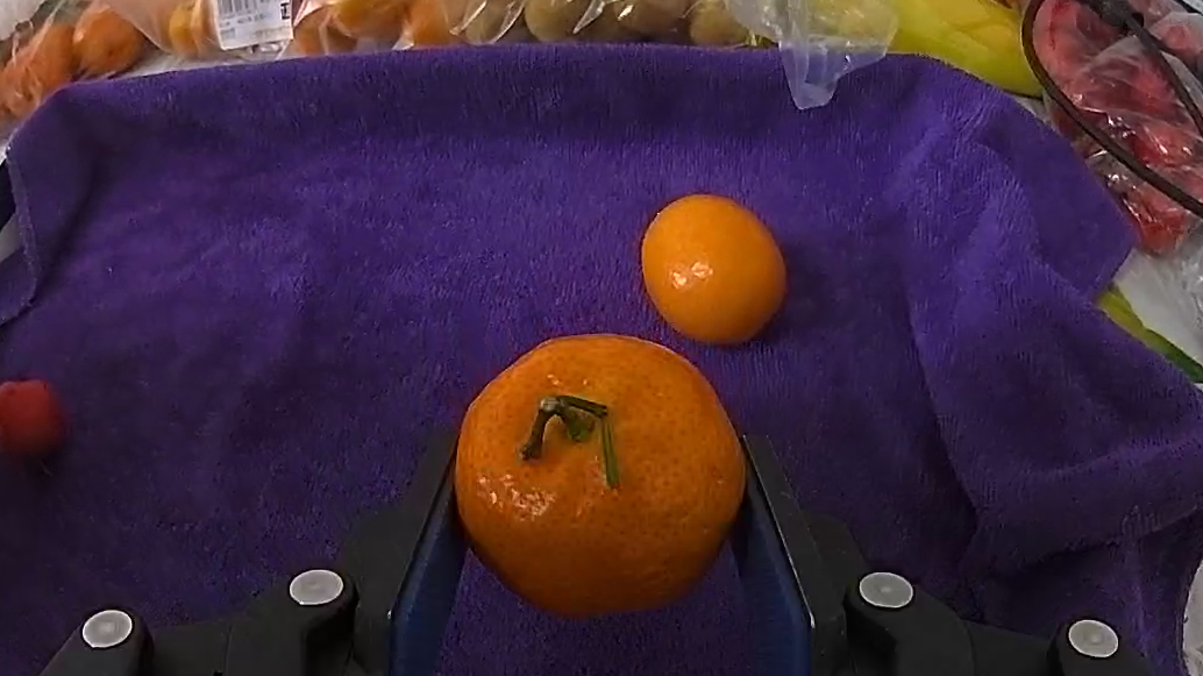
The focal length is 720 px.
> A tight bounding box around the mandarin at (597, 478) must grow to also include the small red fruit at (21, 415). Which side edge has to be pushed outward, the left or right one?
left
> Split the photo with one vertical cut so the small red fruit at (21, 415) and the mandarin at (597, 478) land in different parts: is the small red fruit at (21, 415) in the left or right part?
left
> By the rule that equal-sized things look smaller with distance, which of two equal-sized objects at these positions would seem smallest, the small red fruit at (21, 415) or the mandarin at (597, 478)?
the small red fruit
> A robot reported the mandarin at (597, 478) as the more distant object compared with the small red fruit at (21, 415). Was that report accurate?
no
